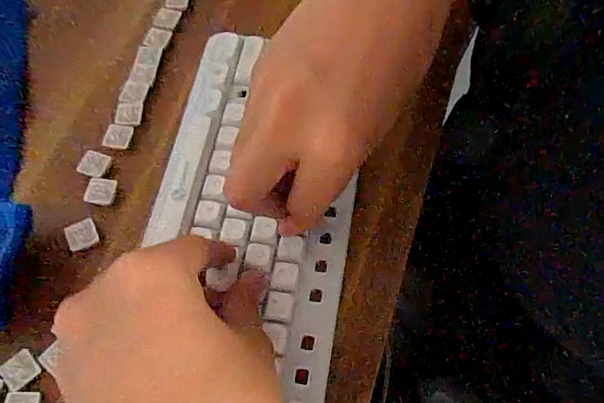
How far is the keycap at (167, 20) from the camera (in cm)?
34.0
